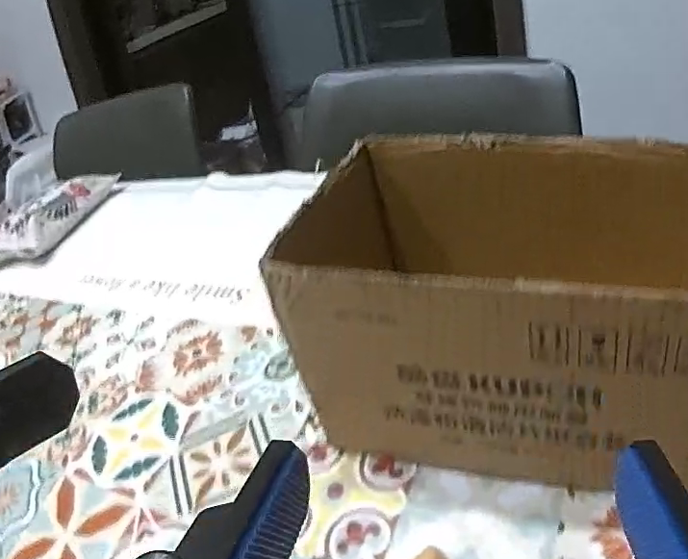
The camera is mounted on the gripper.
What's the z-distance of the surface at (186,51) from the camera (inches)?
93.9 inches
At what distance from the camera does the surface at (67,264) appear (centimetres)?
73.8 centimetres
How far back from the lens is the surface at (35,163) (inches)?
32.3 inches
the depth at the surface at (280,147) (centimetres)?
184.9 centimetres
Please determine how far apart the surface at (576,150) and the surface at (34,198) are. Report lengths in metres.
0.782 metres
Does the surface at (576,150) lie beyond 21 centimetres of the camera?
yes
